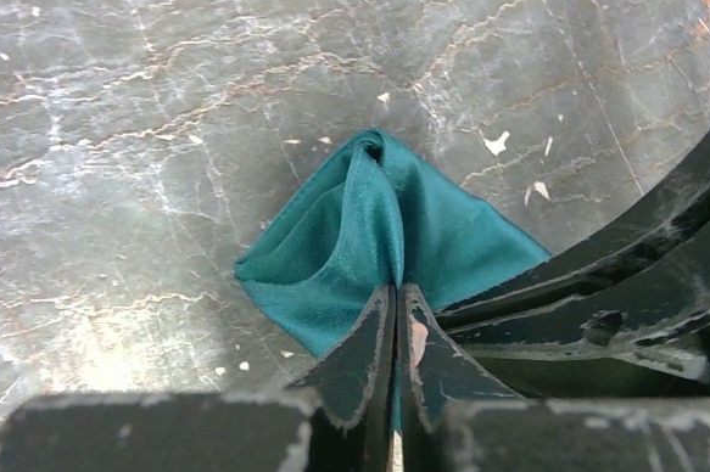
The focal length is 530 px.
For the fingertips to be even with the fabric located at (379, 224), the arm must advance 1 in.
